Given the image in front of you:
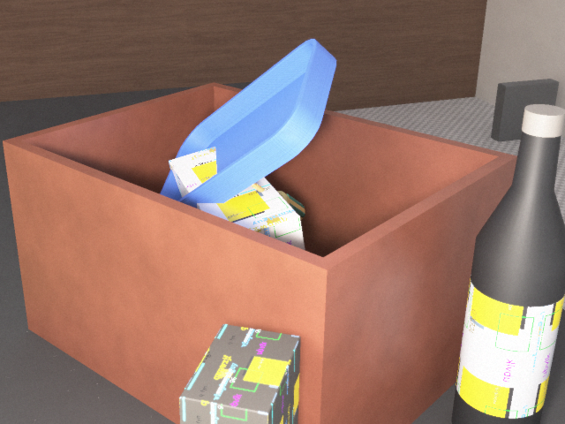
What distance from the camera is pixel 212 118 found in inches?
33.00

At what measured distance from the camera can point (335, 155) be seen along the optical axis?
0.86 metres

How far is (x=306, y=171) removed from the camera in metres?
0.90

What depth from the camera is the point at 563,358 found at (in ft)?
2.70

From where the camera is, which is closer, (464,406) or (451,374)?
(464,406)

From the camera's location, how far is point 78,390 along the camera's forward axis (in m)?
0.75

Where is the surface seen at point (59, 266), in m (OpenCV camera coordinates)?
(-0.221, 0.054, 0.761)

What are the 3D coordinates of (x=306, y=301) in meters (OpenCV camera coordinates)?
(0.017, 0.063, 0.550)

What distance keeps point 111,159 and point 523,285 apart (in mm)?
464

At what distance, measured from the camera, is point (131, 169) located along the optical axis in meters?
0.89

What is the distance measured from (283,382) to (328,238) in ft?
1.34

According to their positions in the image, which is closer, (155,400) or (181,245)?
(181,245)

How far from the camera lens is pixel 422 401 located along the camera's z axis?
0.73m

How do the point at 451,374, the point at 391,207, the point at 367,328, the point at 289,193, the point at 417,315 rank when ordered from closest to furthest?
the point at 367,328 → the point at 417,315 → the point at 451,374 → the point at 391,207 → the point at 289,193

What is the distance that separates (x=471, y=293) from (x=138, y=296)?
0.29 m

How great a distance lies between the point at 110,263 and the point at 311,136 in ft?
0.71

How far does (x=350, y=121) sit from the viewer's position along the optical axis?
0.84 meters
